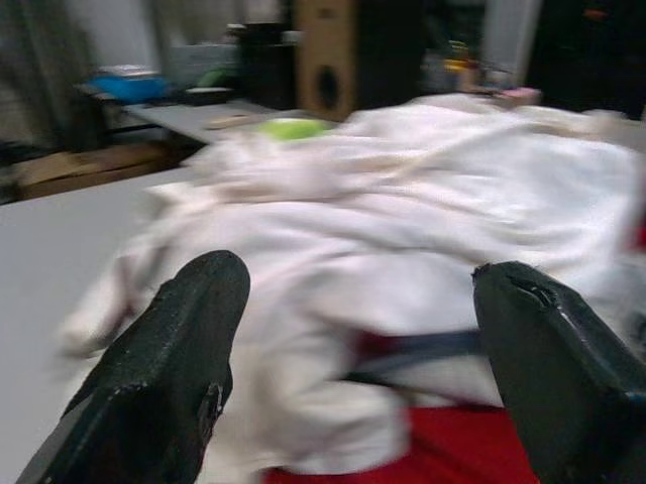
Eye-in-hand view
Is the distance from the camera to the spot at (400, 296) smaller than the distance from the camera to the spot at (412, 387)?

yep

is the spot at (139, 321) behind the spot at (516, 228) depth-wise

nope

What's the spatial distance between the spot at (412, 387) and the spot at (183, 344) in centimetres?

19.9 cm

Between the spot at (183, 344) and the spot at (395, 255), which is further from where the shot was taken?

the spot at (395, 255)

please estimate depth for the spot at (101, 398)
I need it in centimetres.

5.6 cm

